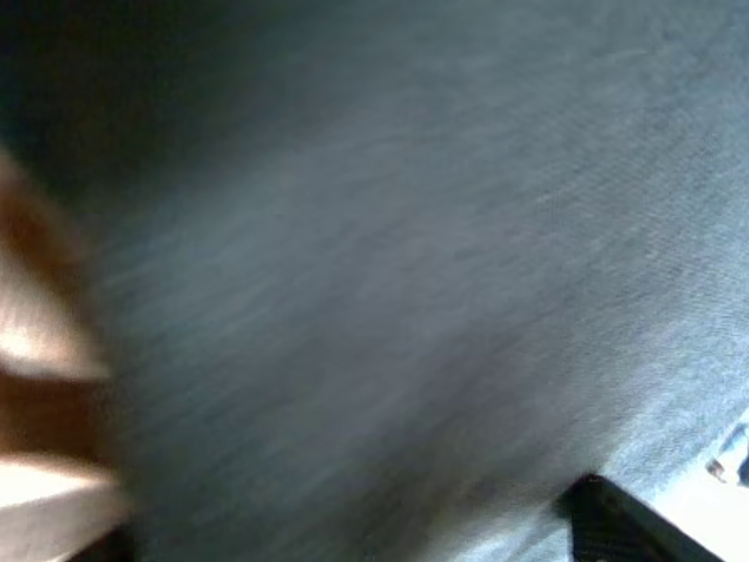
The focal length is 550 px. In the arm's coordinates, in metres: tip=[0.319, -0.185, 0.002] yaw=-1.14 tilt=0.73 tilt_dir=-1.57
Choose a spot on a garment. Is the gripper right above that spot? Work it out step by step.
Garment: pixel (477, 224)
Spot straight below the gripper: (397, 494)
Offset right in the picture ≈ 0.016 m
Offset up in the picture ≈ 0.048 m
Picture right, in the arm's axes = (cos(yaw), sin(yaw)) = (cos(-1.14), sin(-1.14)) = (0.418, -0.909)
Picture up, in the arm's axes = (-sin(yaw), cos(yaw)) = (0.909, 0.418)
Move = offset right · picture right + offset up · picture up = 0.016 · (0.418, -0.909) + 0.048 · (0.909, 0.418) = (0.050, 0.006) m
Goal = tip + move = (0.319, -0.185) + (0.050, 0.006) = (0.369, -0.179) m
Length of the move = √(0.050² + 0.006²) = 0.050 m
Lined up (within 0.02 m)? 0.050 ≥ 0.02, so no
